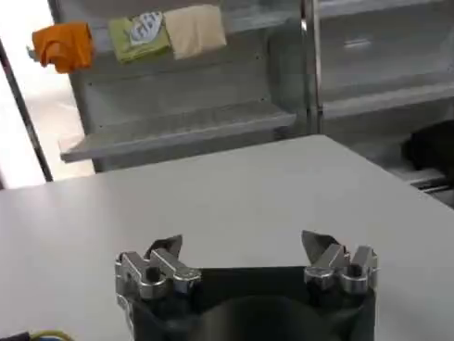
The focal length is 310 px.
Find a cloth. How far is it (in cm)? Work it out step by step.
Location: (62, 42)
Endpoints: (36, 55), (91, 41)
Span in pixels = √((91 - 36)² + (55 - 41)²) = 57 px
True span ≈ 19.4 cm
Depth = focal length · true span / span in pixels = 310 · 19.4 / 57 = 105.5 cm
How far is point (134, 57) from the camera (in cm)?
104.9
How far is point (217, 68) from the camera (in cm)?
145.3
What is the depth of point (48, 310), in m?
0.28
